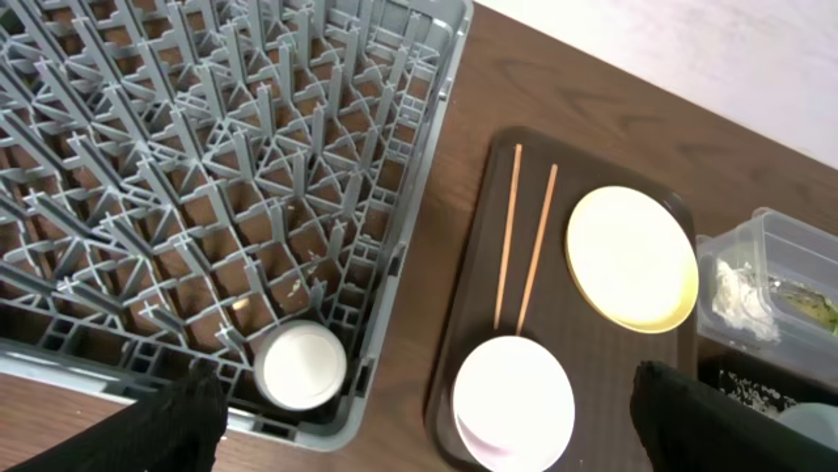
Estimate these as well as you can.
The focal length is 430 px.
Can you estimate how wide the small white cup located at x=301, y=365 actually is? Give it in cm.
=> It's about 6.5 cm across.
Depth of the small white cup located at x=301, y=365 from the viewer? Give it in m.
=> 0.300 m, roughly.
